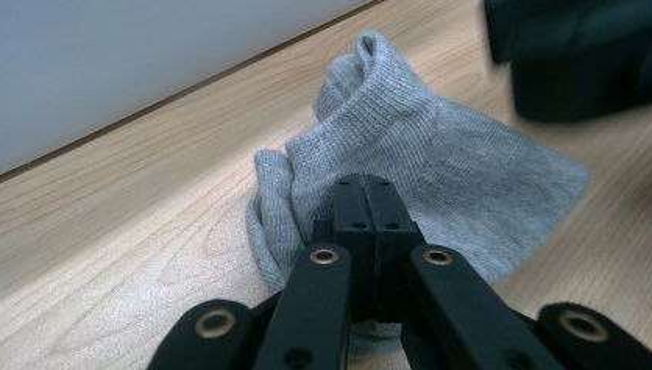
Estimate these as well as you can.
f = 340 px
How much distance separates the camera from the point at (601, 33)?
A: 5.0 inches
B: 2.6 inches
B
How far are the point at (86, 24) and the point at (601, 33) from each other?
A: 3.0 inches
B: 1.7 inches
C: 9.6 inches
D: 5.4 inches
D
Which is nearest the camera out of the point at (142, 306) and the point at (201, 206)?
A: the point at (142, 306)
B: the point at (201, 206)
A
